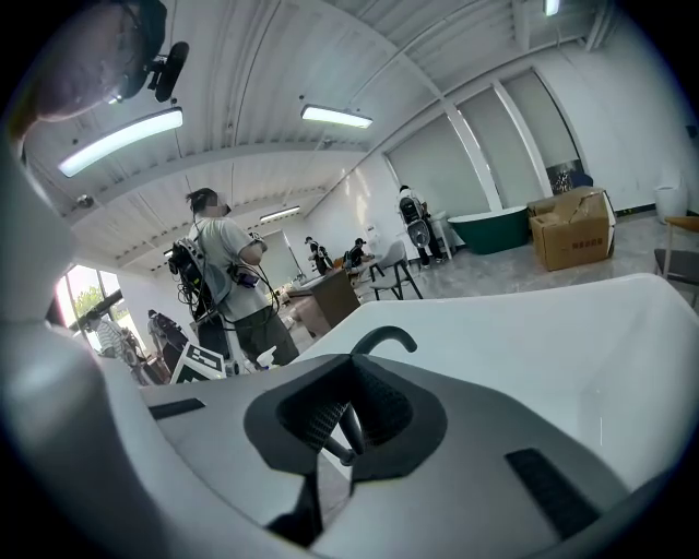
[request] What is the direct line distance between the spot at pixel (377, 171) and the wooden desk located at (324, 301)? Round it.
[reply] 3.4 meters.
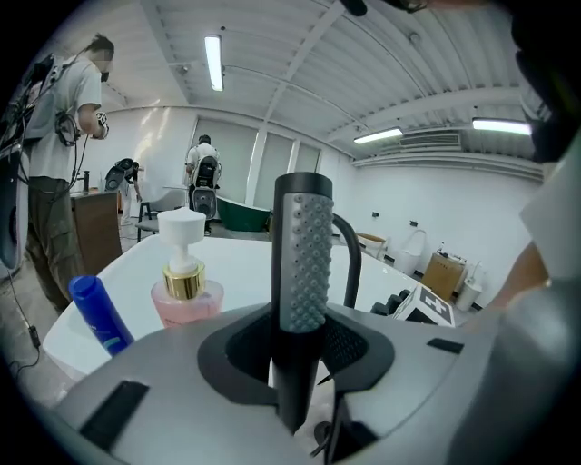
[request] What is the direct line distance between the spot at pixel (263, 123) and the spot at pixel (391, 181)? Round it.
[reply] 3.8 meters.
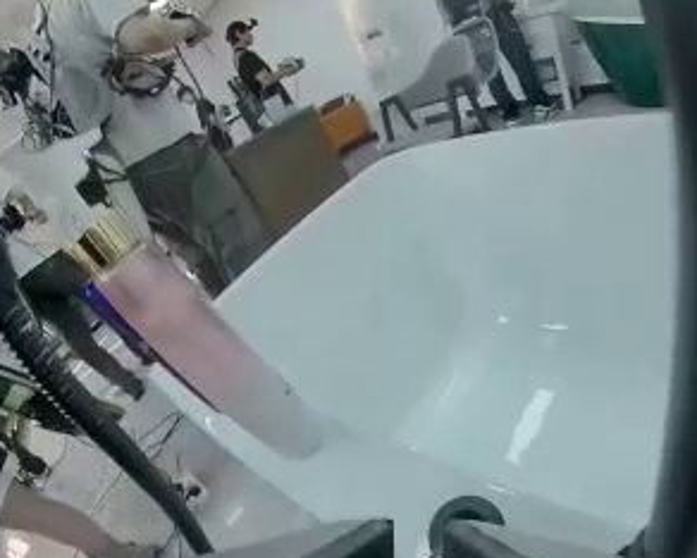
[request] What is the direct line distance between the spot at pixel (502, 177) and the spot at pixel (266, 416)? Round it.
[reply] 0.7 meters.
